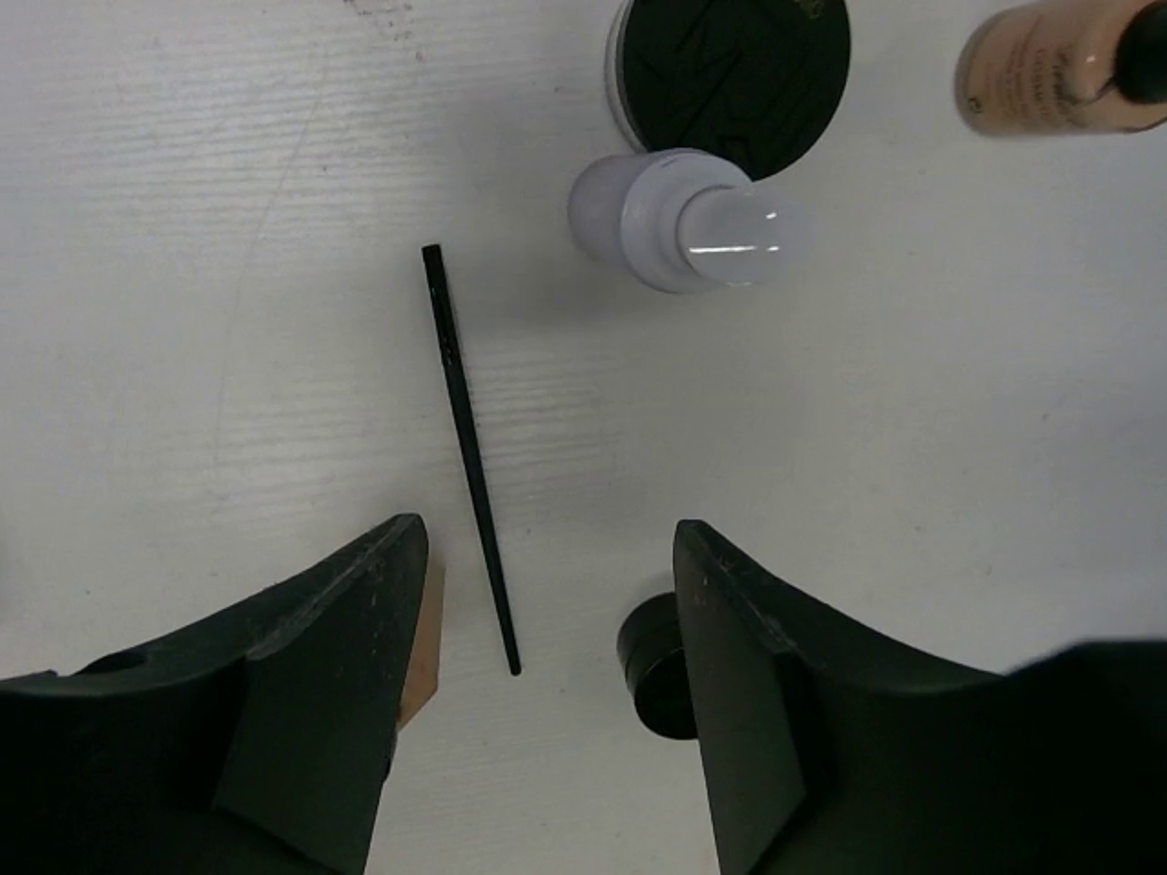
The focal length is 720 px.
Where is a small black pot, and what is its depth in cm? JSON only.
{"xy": [650, 664], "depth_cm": 24.8}
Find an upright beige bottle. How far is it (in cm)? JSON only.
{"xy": [1058, 73], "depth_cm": 18.1}
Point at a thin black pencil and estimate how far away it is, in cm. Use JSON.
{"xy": [469, 456], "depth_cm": 23.8}
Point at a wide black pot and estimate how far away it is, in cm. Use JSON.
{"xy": [730, 64], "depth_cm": 18.2}
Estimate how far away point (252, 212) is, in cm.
20.2
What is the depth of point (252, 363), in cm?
21.8
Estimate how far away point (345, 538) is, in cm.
24.5
